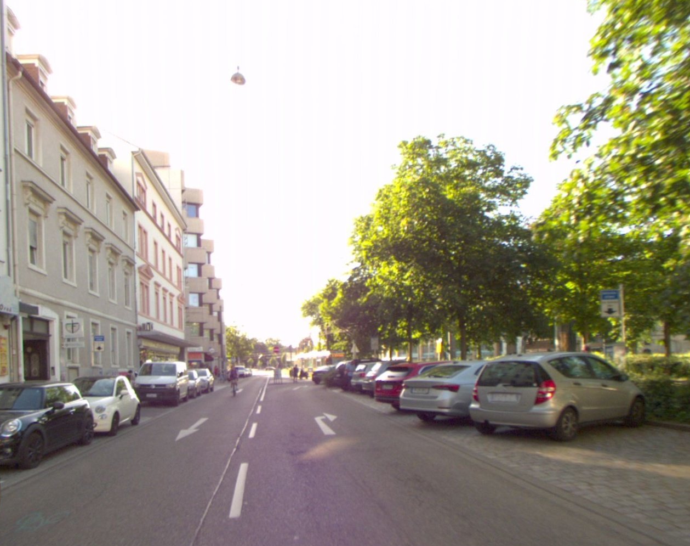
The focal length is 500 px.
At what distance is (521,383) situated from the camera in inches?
430

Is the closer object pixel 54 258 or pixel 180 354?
pixel 54 258

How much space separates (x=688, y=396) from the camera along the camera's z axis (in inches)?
415

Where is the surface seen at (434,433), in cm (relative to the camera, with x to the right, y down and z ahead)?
(202, 372, 1152)

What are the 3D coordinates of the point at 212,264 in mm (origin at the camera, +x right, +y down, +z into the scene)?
(-20659, -1257, 75853)

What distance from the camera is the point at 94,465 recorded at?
26.9ft

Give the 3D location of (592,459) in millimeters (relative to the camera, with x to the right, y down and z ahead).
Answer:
(3915, 3031, 8291)

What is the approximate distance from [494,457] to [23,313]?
13.4 meters

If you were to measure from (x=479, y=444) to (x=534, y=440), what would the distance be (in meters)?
1.16

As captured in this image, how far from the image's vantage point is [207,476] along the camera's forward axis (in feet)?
23.7

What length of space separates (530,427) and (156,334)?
26.0 meters

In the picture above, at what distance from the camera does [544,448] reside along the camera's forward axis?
931 cm

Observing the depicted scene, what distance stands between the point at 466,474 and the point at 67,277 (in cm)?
1909

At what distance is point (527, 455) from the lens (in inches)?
342

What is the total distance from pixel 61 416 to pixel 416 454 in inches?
267

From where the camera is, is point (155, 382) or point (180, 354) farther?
point (180, 354)

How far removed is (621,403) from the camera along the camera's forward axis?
10259 mm

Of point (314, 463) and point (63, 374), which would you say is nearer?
point (314, 463)

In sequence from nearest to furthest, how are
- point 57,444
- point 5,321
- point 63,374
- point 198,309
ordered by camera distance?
point 57,444
point 5,321
point 63,374
point 198,309

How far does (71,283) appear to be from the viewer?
65.5 ft

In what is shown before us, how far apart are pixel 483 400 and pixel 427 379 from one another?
2548 millimetres

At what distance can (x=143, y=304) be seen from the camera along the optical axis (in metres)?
32.3

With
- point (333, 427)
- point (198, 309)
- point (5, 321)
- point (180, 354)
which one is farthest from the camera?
point (198, 309)
